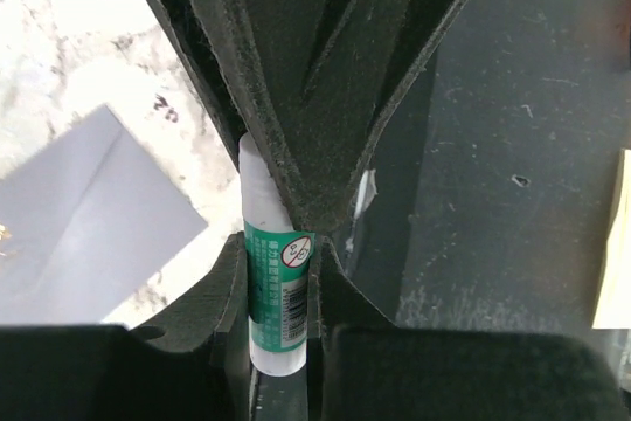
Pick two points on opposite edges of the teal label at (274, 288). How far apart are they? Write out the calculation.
Physical size ≈ 1.3 cm
Edges: (249, 286), (307, 291)
Size in pixels = √((307 - 249)² + (291 - 286)²) = 58 px
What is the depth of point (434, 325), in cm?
44.3
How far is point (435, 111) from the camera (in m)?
0.422
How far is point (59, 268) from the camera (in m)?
0.300
